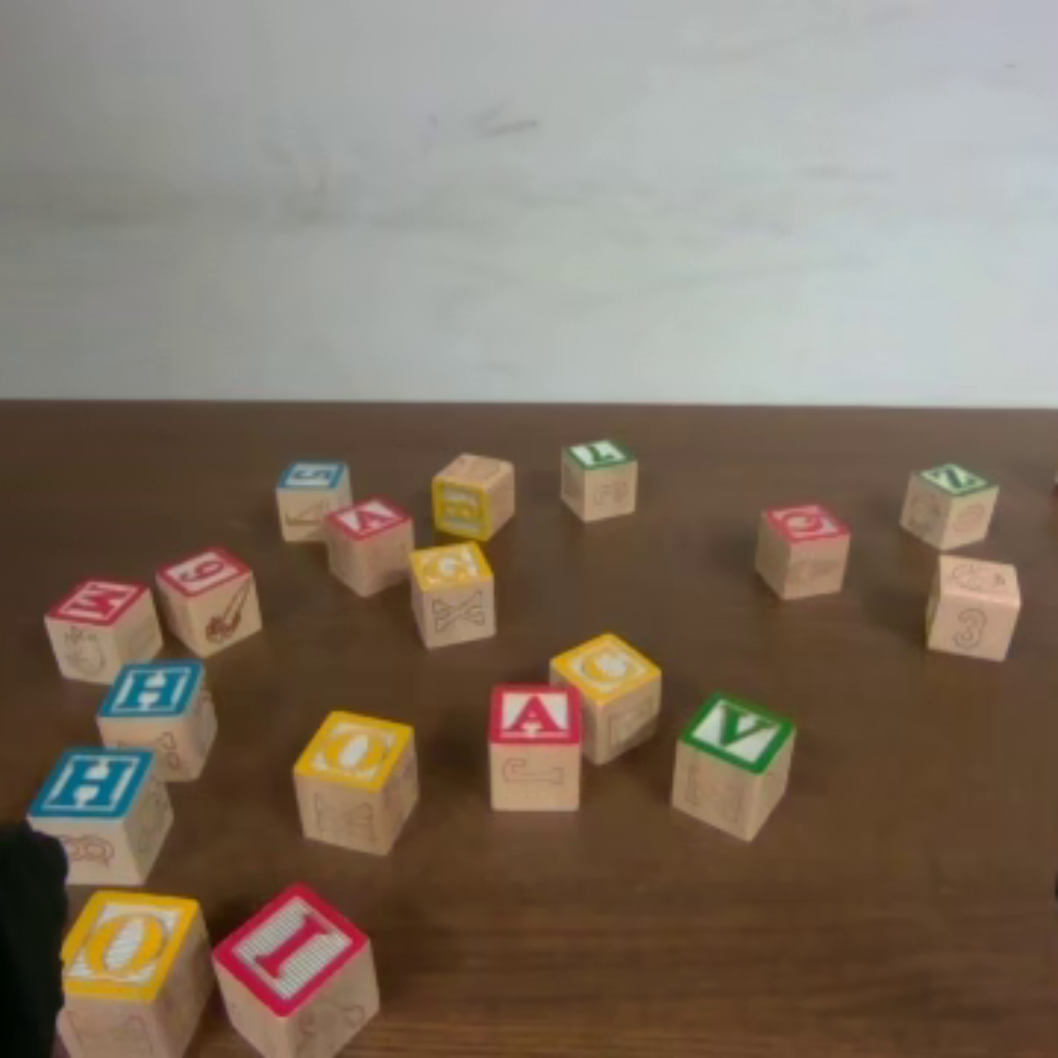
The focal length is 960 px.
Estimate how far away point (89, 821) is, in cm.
28.0
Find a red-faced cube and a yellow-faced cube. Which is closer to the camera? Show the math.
Red-faced cube: at (104, 621), depth ≈ 36.8 cm
Yellow-faced cube: at (360, 780), depth ≈ 29.3 cm
Depths: 29.3 < 36.8
Closer: yellow-faced cube
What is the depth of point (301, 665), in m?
0.391
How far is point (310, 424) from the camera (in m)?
0.600
